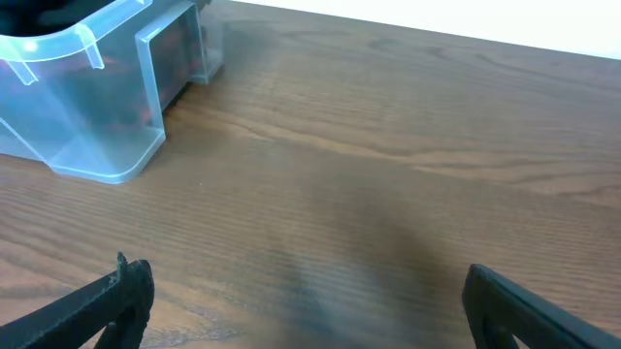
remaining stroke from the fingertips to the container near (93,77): 14.6 centimeters
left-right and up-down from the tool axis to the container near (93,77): left 14.6 centimeters, up 4.3 centimeters
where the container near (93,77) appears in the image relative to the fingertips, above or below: above
